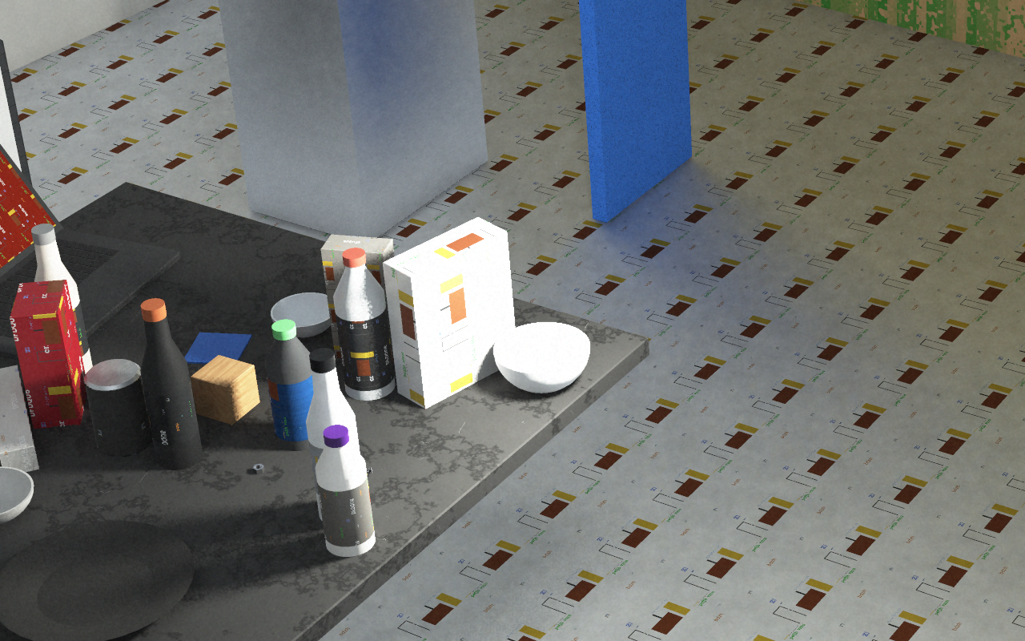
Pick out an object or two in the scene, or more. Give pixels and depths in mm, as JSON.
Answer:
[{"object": "tile", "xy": [216, 347], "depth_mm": 3257}, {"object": "box", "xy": [49, 353], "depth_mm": 3056}]

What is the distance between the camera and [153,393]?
2.950 m

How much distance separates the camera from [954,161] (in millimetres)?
5040

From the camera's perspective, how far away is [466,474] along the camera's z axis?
2949 millimetres

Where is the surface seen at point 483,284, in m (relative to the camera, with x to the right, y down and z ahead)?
(-0.039, -0.048, 3.075)

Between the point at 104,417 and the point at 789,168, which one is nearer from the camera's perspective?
the point at 104,417

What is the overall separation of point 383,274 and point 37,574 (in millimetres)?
621

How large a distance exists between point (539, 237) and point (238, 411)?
1866 millimetres

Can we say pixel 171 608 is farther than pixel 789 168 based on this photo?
No

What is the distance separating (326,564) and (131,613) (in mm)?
238

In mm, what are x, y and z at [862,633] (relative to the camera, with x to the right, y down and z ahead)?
(554, 496, 3700)

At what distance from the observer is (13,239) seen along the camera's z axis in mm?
3500

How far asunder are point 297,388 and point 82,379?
1.161 ft

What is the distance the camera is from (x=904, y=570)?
383.1cm

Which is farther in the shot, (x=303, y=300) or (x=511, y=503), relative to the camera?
(x=511, y=503)

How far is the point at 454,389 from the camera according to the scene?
3.110 meters

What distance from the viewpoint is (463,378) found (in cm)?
311.4

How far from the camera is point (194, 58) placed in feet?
19.032
